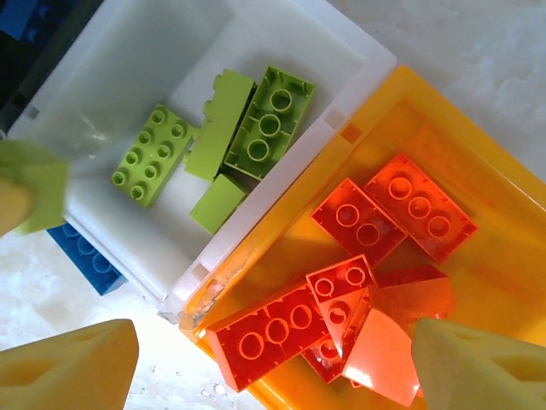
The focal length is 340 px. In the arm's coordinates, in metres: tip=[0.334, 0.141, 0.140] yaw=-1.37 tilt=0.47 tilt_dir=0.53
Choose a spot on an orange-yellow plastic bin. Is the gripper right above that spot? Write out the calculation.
Orange-yellow plastic bin: pixel (496, 271)
Spot straight below the gripper: (306, 261)
Gap right in the picture: about 0.115 m
Gap up in the picture: about -0.004 m
Picture right, in the arm's axes = (cos(yaw), sin(yaw)) = (cos(-1.37), sin(-1.37)) = (0.199, -0.980)
Picture up, in the arm's axes = (-sin(yaw), cos(yaw)) = (0.980, 0.199)
Move = gap right * picture right + gap up * picture up = 0.115 * (0.199, -0.980) + (-0.004) * (0.980, 0.199) = (0.019, -0.113) m
Target = tip + move = (0.334, 0.141) + (0.019, -0.113) = (0.353, 0.028) m
Distance to move = sqrt(0.019^2 + (-0.113)^2) = 0.115 m
Lined up (within 0.02 m)? 0.115 >= 0.02, so no
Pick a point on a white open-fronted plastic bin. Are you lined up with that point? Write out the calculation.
White open-fronted plastic bin: pixel (145, 53)
Spot straight below the gripper: (306, 261)
Gap right in the picture: about -0.085 m
Gap up in the picture: about 0.120 m
Picture right, in the arm's axes = (cos(yaw), sin(yaw)) = (cos(-1.37), sin(-1.37)) = (0.199, -0.980)
Picture up, in the arm's axes = (-sin(yaw), cos(yaw)) = (0.980, 0.199)
Move = gap right * picture right + gap up * picture up = -0.085 * (0.199, -0.980) + 0.120 * (0.980, 0.199) = (0.101, 0.107) m
Target = tip + move = (0.334, 0.141) + (0.101, 0.107) = (0.435, 0.248) m
Distance to move = sqrt(0.101^2 + 0.107^2) = 0.147 m
Lined up (within 0.02 m)? 0.147 >= 0.02, so no
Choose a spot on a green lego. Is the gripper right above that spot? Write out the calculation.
Green lego: pixel (234, 87)
Spot straight below the gripper: (306, 261)
Gap right in the picture: about -0.038 m
Gap up in the picture: about 0.104 m
Picture right, in the arm's axes = (cos(yaw), sin(yaw)) = (cos(-1.37), sin(-1.37)) = (0.199, -0.980)
Picture up, in the arm's axes = (-sin(yaw), cos(yaw)) = (0.980, 0.199)
Move = gap right * picture right + gap up * picture up = -0.038 * (0.199, -0.980) + 0.104 * (0.980, 0.199) = (0.094, 0.058) m
Target = tip + move = (0.334, 0.141) + (0.094, 0.058) = (0.428, 0.199) m
Distance to move = sqrt(0.094^2 + 0.058^2) = 0.110 m
Lined up (within 0.02 m)? 0.110 >= 0.02, so no
